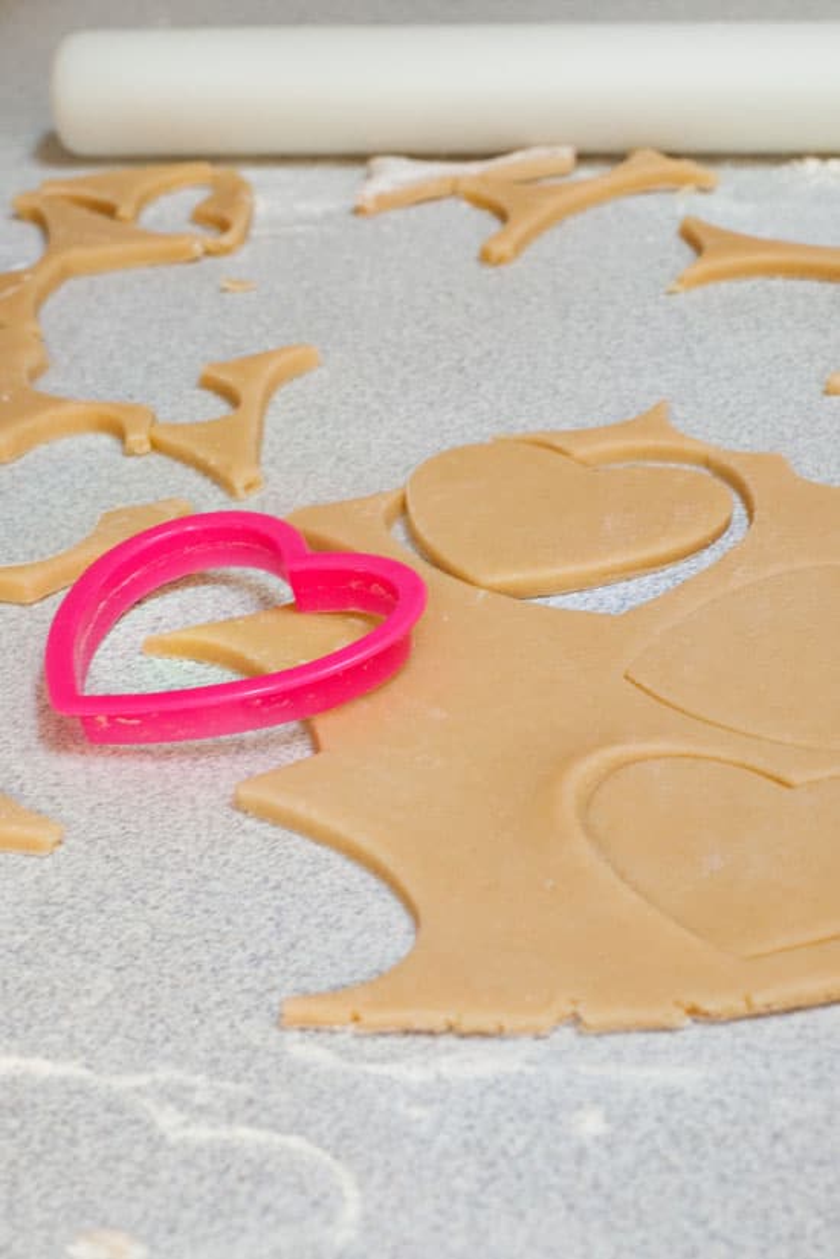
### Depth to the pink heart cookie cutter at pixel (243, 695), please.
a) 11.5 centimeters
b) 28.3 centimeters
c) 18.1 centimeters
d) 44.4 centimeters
d

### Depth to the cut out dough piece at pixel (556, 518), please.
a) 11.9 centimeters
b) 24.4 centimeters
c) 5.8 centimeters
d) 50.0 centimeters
d

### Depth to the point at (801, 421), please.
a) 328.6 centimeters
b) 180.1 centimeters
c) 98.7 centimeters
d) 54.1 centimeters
d

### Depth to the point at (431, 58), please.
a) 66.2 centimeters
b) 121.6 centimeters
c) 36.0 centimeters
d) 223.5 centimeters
a

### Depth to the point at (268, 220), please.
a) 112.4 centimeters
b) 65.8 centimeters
b

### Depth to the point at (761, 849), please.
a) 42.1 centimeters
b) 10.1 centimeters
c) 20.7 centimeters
a

